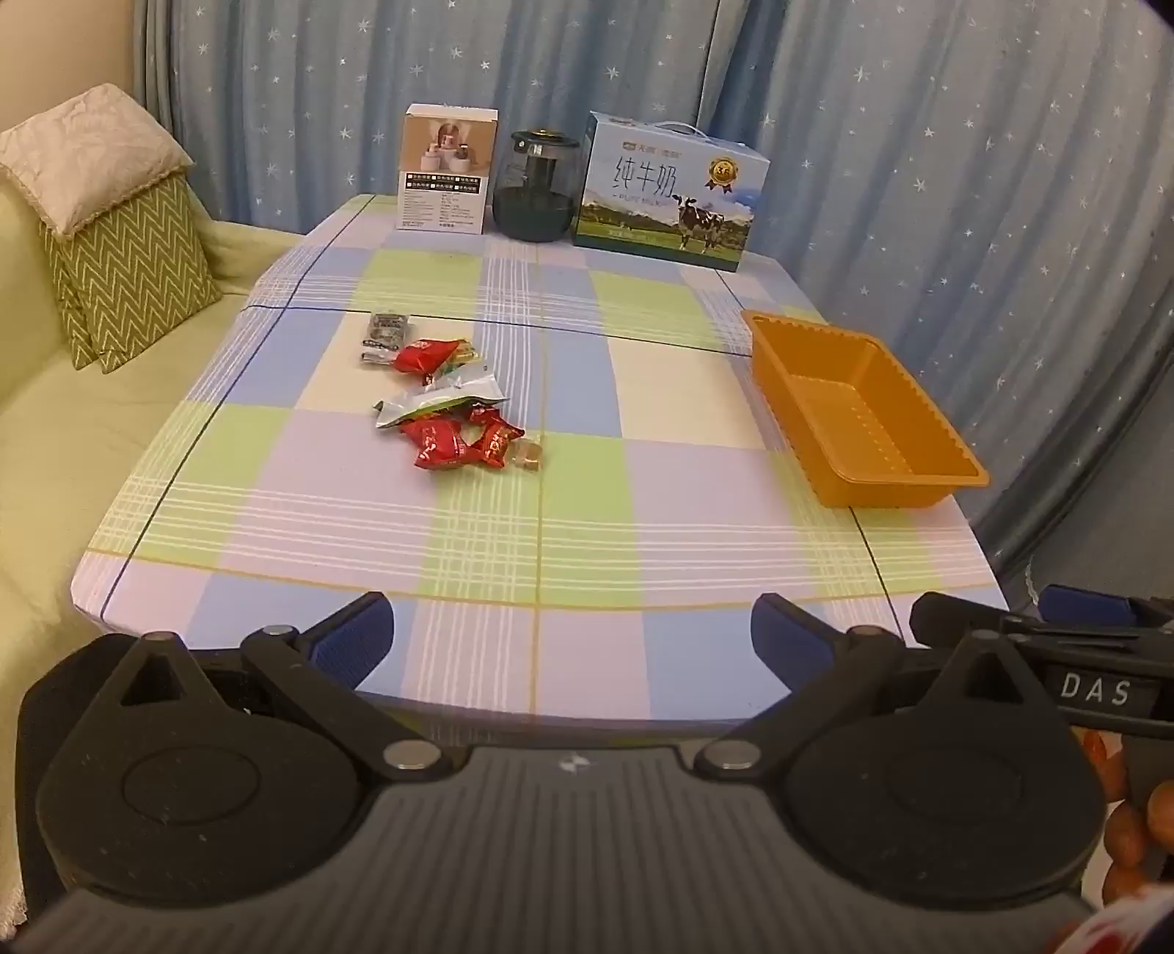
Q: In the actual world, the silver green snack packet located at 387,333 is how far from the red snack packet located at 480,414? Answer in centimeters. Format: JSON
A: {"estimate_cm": 14.9}
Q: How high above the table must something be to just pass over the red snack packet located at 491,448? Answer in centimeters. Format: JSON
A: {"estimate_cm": 1.8}
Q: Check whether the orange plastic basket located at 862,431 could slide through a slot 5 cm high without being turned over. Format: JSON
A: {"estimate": false}
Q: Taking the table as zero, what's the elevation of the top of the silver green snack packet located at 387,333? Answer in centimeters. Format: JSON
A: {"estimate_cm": 2.1}
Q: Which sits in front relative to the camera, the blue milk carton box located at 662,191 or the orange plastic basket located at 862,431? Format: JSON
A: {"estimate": "orange plastic basket"}
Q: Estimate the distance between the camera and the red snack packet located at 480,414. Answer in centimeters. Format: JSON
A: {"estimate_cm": 45.6}
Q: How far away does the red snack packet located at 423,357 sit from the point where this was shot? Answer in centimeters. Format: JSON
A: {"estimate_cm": 48.3}
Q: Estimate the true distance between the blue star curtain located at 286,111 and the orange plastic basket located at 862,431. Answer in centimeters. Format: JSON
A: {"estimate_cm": 141.0}
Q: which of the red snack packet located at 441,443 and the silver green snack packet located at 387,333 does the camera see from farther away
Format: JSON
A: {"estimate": "silver green snack packet"}
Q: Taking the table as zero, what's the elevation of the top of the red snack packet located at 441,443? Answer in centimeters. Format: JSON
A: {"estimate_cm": 3.0}
